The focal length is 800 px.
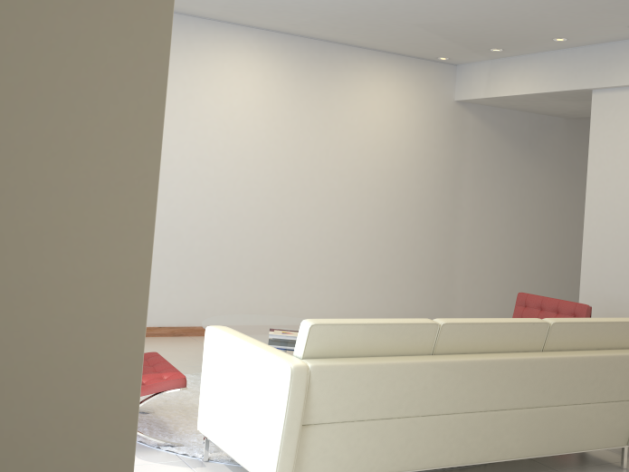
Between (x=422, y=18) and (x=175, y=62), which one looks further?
(x=175, y=62)

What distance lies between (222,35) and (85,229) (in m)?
6.68

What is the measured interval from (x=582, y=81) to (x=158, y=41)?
23.3ft

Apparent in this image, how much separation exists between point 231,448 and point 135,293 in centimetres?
266

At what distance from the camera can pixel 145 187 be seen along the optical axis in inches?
65.8

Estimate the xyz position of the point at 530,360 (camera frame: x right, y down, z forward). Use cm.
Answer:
(116, 66, 446)

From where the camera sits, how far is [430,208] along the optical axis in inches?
375

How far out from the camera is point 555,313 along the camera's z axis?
6.80m

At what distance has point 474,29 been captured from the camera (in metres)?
7.56

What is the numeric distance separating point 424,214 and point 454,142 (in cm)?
96

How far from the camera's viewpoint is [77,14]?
1.56m

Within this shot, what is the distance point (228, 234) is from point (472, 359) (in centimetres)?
434

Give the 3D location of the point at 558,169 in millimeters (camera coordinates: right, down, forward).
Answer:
(3170, -868, 10579)

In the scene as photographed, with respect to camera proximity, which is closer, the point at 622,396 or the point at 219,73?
the point at 622,396

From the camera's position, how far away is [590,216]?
26.3 ft

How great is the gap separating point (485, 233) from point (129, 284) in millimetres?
8699

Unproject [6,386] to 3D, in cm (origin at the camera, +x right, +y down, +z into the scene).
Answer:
(-60, 29, 156)

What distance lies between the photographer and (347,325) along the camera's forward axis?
389 cm

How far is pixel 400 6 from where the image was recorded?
6859 millimetres

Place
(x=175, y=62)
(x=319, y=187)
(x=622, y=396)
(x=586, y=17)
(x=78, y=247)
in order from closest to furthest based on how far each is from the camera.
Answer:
(x=78, y=247) < (x=622, y=396) < (x=586, y=17) < (x=175, y=62) < (x=319, y=187)

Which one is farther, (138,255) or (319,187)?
(319,187)

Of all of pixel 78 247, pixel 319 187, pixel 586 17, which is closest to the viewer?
pixel 78 247

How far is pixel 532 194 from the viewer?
1037 centimetres
